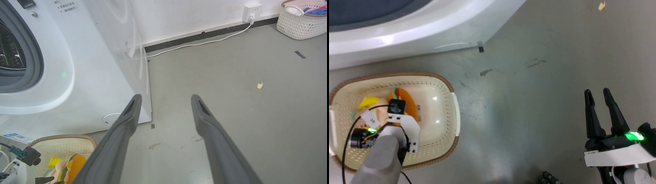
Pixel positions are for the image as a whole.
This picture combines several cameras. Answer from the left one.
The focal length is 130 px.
Pixel (245, 48) lies at roughly 28 in from the camera.
The grey gasket at pixel (38, 66) lies at roughly 11 in from the camera.
Pixel (122, 88) lies at roughly 13 in from the camera.
Pixel (200, 60) lies at roughly 28 in from the camera.
Pixel (29, 46) lies at roughly 9 in from the camera.
Pixel (84, 132) lies at roughly 20 in from the camera.
